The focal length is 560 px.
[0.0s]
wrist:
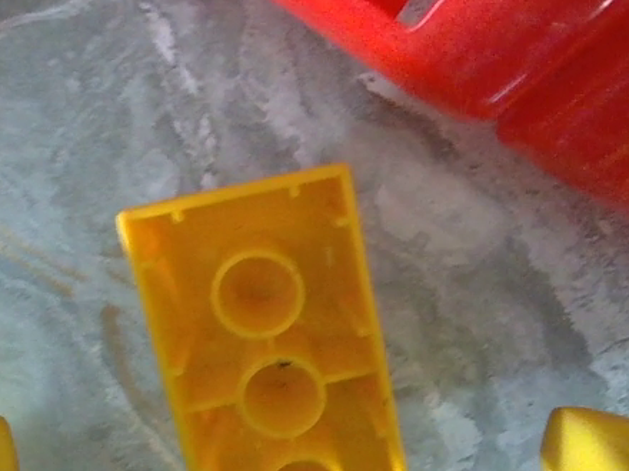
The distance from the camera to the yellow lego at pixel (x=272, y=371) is 3.5 in.
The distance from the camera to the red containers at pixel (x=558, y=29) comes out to 2.2 in.
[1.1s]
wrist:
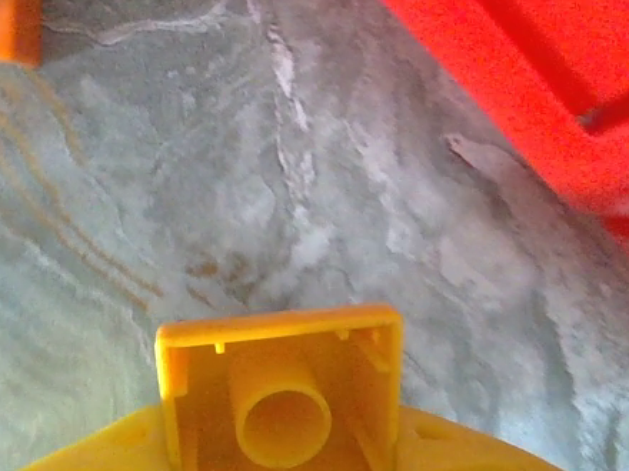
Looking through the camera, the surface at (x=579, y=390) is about 5.1 in away.
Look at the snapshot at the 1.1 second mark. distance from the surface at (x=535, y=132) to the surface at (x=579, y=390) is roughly 3.1 in
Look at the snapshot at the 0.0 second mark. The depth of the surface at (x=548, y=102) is 2.4 in.
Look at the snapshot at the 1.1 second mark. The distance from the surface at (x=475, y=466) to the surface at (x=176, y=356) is 1.6 in.
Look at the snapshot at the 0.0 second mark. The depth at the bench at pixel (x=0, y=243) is 3.7 in.
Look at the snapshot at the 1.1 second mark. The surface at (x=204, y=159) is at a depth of 3.7 in.
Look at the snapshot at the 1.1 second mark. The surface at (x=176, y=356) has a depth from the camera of 3.0 in.
